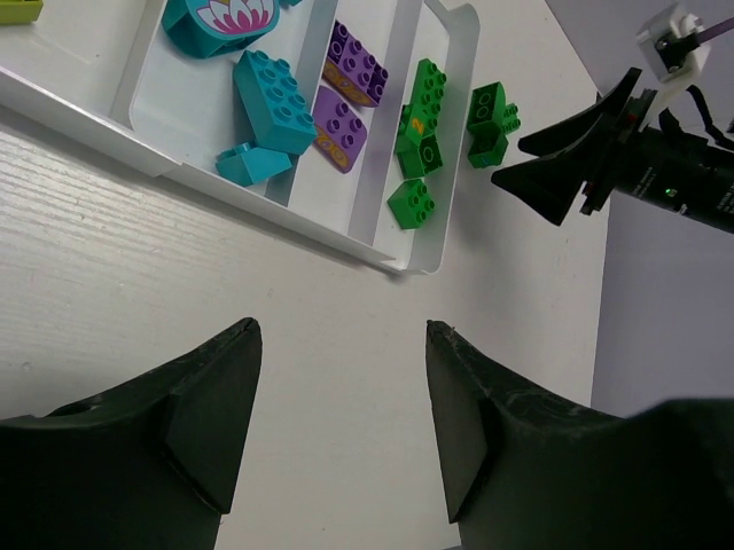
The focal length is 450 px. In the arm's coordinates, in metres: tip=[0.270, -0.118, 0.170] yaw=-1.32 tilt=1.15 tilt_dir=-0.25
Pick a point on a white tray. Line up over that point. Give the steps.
White tray: at (108, 80)
Spot straight below the gripper: (153, 316)
Gap right in the picture ≈ -0.029 m
Gap up in the picture ≈ 0.127 m
Picture right, in the arm's axes = (cos(yaw), sin(yaw)) = (cos(-1.32), sin(-1.32)) = (0.248, -0.969)
Picture up, in the arm's axes = (-sin(yaw), cos(yaw)) = (0.969, 0.248)
Move = gap right * picture right + gap up * picture up = -0.029 * (0.248, -0.969) + 0.127 * (0.969, 0.248) = (0.116, 0.060) m
Target = tip + move = (0.270, -0.118) + (0.116, 0.060) = (0.386, -0.058) m
Length of the move = sqrt(0.116^2 + 0.060^2) = 0.131 m
Already lined up (within 0.02 m)? 0.131 >= 0.02, so no
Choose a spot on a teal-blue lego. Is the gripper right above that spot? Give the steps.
Teal-blue lego: at (276, 108)
Spot straight below the gripper: (153, 316)
Gap right in the picture ≈ 0.045 m
Gap up in the picture ≈ 0.120 m
Picture right, in the arm's axes = (cos(yaw), sin(yaw)) = (cos(-1.32), sin(-1.32)) = (0.248, -0.969)
Picture up, in the arm's axes = (-sin(yaw), cos(yaw)) = (0.969, 0.248)
Move = gap right * picture right + gap up * picture up = 0.045 * (0.248, -0.969) + 0.120 * (0.969, 0.248) = (0.127, -0.014) m
Target = tip + move = (0.270, -0.118) + (0.127, -0.014) = (0.397, -0.132) m
Length of the move = sqrt(0.127^2 + (-0.014)^2) = 0.128 m
Lined up (within 0.02 m)? 0.128 >= 0.02, so no
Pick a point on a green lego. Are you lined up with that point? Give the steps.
Green lego: at (411, 203)
Spot straight below the gripper: (153, 316)
Gap right in the picture ≈ 0.199 m
Gap up in the picture ≈ 0.091 m
Picture right, in the arm's axes = (cos(yaw), sin(yaw)) = (cos(-1.32), sin(-1.32)) = (0.248, -0.969)
Picture up, in the arm's axes = (-sin(yaw), cos(yaw)) = (0.969, 0.248)
Move = gap right * picture right + gap up * picture up = 0.199 * (0.248, -0.969) + 0.091 * (0.969, 0.248) = (0.138, -0.170) m
Target = tip + move = (0.270, -0.118) + (0.138, -0.170) = (0.408, -0.288) m
Length of the move = sqrt(0.138^2 + (-0.170)^2) = 0.219 m
Lined up (within 0.02 m)? 0.219 >= 0.02, so no
